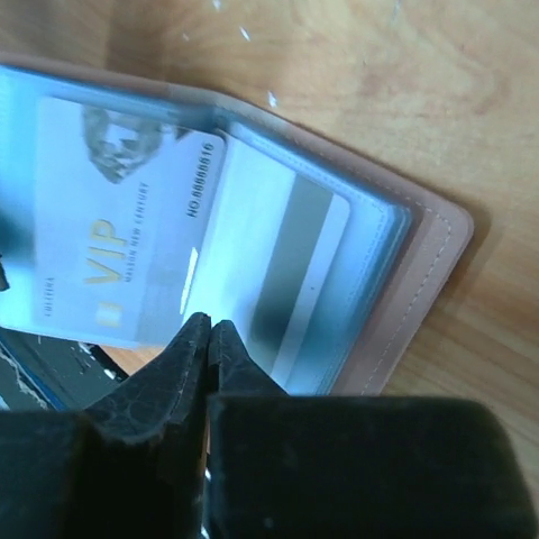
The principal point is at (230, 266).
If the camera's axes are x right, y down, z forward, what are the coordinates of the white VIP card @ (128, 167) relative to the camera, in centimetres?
-3.1, -3.0, 14.7
